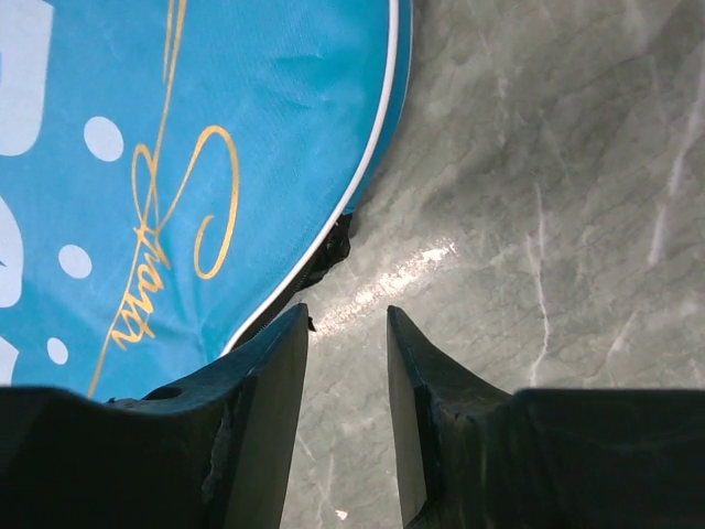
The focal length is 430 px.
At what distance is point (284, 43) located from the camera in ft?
0.491

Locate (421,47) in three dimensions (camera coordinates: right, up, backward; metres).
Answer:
(0.023, 0.081, -0.163)

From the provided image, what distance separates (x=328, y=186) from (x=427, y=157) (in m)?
0.044

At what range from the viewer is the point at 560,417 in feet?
0.106

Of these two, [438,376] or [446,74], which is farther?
[446,74]

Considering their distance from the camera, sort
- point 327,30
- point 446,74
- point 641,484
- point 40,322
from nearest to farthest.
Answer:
point 641,484
point 327,30
point 446,74
point 40,322

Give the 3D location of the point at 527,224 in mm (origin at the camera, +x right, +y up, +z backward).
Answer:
(70, 16, -181)

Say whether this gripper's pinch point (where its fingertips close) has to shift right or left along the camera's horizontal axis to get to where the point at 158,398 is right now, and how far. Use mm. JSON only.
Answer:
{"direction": "left", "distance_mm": 28}

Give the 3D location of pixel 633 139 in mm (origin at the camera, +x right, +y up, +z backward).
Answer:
(101, 46, -159)

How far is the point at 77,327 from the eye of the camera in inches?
8.96

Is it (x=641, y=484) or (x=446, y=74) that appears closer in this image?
(x=641, y=484)

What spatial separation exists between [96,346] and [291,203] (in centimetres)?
14.4

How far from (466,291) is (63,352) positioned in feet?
0.722

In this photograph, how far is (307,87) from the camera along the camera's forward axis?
15.4 cm

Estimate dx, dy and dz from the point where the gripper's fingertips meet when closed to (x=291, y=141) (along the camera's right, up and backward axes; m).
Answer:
(-0.021, 0.064, -0.014)

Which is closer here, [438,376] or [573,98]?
[438,376]

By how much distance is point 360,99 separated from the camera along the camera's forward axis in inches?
5.98

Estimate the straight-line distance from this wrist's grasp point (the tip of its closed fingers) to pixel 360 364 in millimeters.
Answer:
91

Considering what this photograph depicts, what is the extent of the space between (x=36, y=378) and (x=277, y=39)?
0.791ft

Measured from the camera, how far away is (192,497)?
0.059 m

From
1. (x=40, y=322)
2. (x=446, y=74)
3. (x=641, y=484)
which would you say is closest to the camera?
(x=641, y=484)

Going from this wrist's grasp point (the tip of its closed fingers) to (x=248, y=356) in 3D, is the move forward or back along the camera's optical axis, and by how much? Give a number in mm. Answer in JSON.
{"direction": "back", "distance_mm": 52}

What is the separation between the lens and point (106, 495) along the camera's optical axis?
4.1 centimetres

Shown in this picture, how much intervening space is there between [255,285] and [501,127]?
4.82 inches

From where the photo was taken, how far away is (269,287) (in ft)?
0.626

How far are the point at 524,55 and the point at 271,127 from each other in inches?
3.81

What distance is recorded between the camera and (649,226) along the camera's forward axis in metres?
0.170
